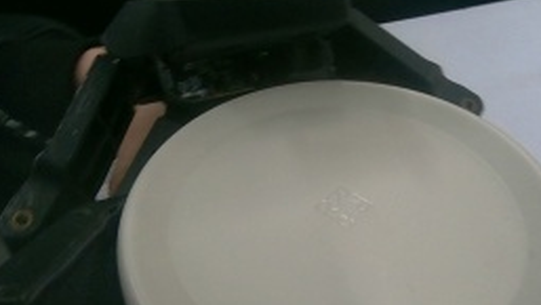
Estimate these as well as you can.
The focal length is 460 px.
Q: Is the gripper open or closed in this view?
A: It looks open
Q: Give me the difference in range between the point at [36, 224] and the point at [499, 171], the first being farther. (Unit: centimetres) No need to be exact. Answer in JSON.
A: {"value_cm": 3}
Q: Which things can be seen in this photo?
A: A round cream lid or plate, dark gripper parts, a bit of what looks like a person's skin, and a pale surface are in view.
Q: I want to know how far the cream lid at [346, 255] is from the camera. (Unit: centimetres) No need to be exact. Answer in JSON.
A: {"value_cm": 7}
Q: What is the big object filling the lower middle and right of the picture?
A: A round, cream-coloured lid or plate
Q: How much distance lies between the point at [36, 224] and the cream lid at [346, 255], point to point in centimetres? No need to be exact. Answer in JSON.
A: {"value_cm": 8}
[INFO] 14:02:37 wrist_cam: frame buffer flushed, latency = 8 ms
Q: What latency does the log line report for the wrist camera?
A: The log line reports a latency of 8 ms.
